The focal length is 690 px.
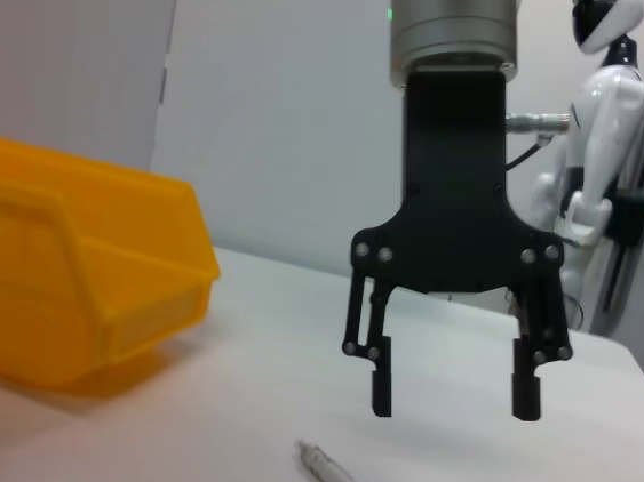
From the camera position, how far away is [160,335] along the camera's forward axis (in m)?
0.448

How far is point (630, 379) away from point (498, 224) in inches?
16.58

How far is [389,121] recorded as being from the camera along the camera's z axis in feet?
2.628

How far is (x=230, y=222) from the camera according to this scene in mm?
870

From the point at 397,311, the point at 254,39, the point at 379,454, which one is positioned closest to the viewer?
the point at 379,454

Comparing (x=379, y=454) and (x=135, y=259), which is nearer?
(x=379, y=454)

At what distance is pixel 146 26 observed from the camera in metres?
0.807

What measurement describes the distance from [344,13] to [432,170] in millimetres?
557

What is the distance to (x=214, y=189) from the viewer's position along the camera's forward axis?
34.26 inches

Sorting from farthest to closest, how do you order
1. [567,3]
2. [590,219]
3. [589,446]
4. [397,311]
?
[567,3], [590,219], [397,311], [589,446]

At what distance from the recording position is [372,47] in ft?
2.612

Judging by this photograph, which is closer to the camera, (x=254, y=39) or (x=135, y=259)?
(x=135, y=259)

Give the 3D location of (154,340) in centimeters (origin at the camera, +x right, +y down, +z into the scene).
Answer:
(-10.5, 6.3, 44.1)

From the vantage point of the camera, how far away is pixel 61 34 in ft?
2.178

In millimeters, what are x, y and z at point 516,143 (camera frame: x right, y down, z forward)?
(653, -329, 2350)

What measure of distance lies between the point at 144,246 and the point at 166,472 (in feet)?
0.667

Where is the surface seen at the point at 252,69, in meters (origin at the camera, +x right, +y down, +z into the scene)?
(-0.084, -0.207, 0.837)

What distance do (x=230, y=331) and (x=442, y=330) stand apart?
0.219 meters

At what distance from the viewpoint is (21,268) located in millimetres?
394

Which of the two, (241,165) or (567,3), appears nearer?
(241,165)

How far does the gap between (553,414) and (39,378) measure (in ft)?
1.168

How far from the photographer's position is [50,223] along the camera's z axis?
38.0 cm

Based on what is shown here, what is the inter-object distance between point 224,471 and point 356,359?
210mm
